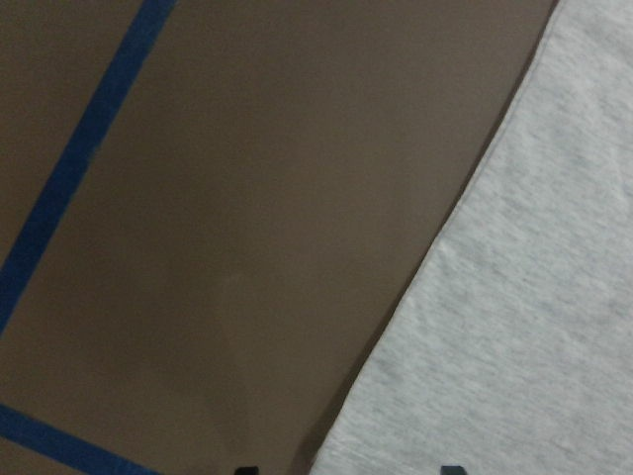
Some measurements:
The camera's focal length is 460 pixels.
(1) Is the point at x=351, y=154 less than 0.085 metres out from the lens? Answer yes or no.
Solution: No.
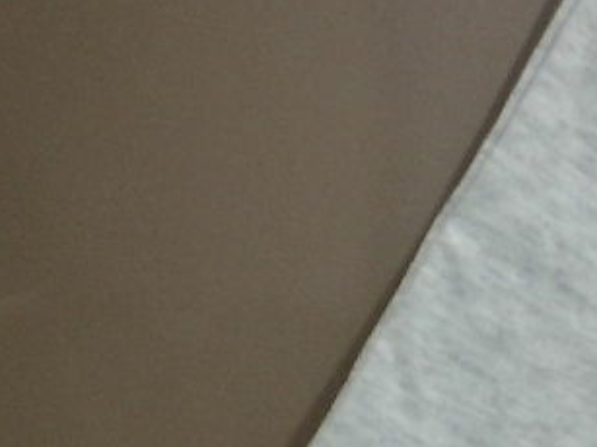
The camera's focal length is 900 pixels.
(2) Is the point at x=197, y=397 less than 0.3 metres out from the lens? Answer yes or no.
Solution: Yes.
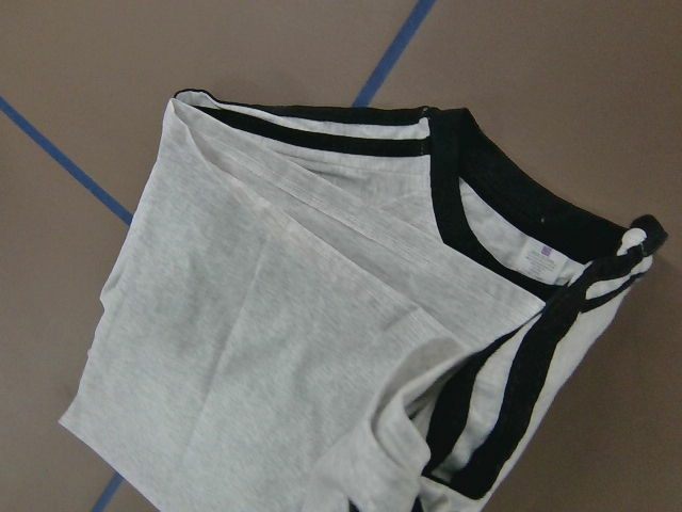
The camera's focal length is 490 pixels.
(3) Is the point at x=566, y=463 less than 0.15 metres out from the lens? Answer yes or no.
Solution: No.
